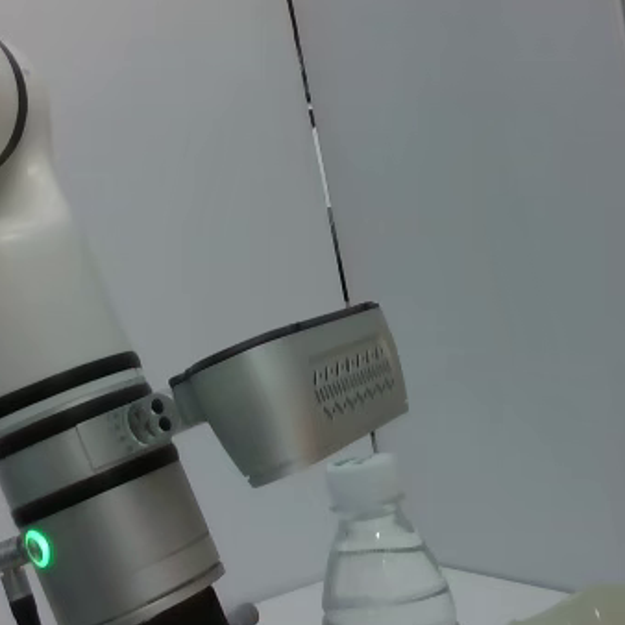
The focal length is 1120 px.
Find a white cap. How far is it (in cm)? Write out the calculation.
Pixel: (361, 483)
Endpoints: (330, 490), (397, 476)
Apparent size = sqrt((397 - 330)^2 + (490 - 476)^2) = 68 px
Physical size: about 3.0 cm
Depth = focal length * physical size / apparent size = 1120 * 3.0 / 68 = 49.4 cm
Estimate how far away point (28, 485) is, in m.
0.391
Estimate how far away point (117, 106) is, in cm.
95.6
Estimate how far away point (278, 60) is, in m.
1.027
